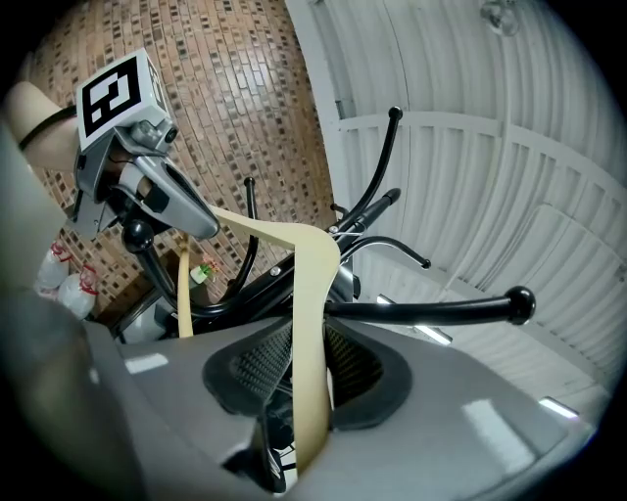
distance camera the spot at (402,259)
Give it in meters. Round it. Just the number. 1.6
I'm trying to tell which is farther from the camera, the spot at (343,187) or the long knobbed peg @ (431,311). spot at (343,187)
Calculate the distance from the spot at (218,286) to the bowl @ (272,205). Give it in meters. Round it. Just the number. can't see any bowl
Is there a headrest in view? no
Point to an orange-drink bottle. no orange-drink bottle in this image
